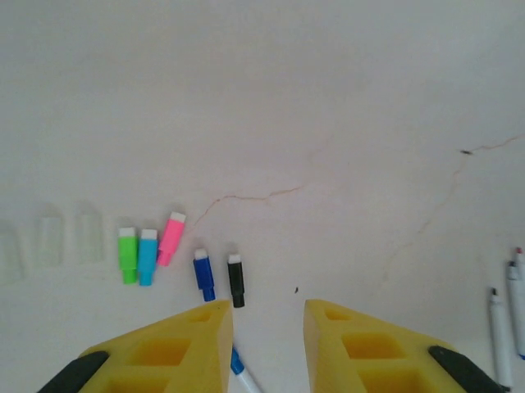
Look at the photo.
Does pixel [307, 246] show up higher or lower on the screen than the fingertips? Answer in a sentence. Pixel [307, 246] is higher in the frame.
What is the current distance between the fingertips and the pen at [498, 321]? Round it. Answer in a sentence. Measured from the fingertips, the pen at [498, 321] is 30 cm away.
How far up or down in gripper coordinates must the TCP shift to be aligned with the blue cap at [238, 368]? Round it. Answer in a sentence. The up/down offset of the blue cap at [238, 368] from the tool axis, in the gripper's own frame, is 15 cm down.
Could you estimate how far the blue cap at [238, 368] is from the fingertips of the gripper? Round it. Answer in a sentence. The blue cap at [238, 368] sits 18 cm from the gripper's fingertips.
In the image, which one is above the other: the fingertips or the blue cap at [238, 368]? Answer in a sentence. In the image, the fingertips are above the blue cap at [238, 368].
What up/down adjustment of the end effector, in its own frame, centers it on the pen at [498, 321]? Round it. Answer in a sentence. The up/down offset of the pen at [498, 321] from the tool axis, in the gripper frame, is 16 cm down.
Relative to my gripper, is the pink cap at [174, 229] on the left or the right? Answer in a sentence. For alignment with the pink cap at [174, 229], the direction of travel is left.
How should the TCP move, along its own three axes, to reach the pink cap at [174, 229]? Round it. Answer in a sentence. The TCP reaches the pink cap at [174, 229] after a tool-frame translation of 7 cm left, 6 cm down and 14 cm forward.
